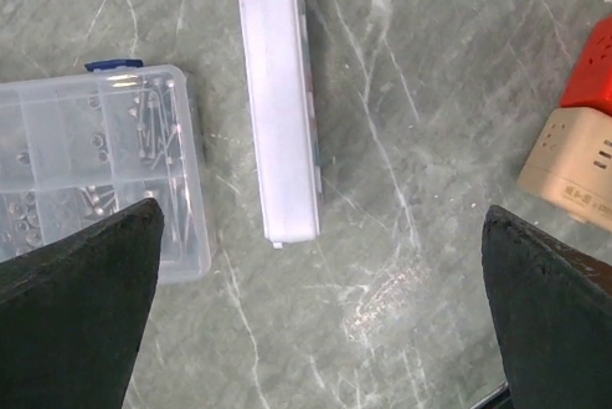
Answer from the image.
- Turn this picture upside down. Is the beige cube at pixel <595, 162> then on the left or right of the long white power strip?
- left
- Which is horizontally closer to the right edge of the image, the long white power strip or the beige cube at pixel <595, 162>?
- the beige cube
